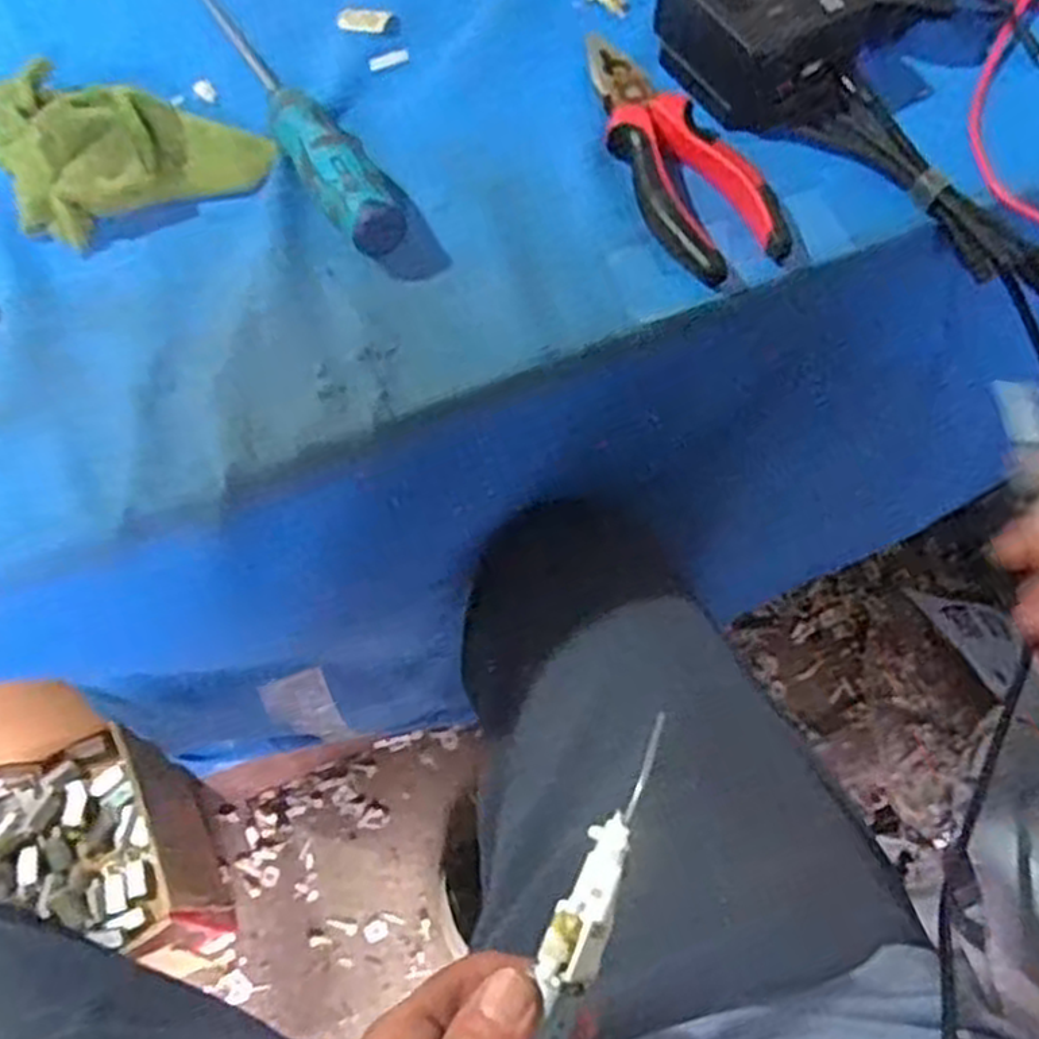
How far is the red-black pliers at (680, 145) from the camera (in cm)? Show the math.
Edges: (586, 48), (793, 257)
Actual size across the line of sight ≈ 14.0 cm
Apparent size = √((793 − 586)² + (257 − 48)²) = 294 px
Focal length ≈ 1000 px
Depth = focal length × actual size ÷ apparent size = 1000 × 14.0 ÷ 294 = 47.6 cm
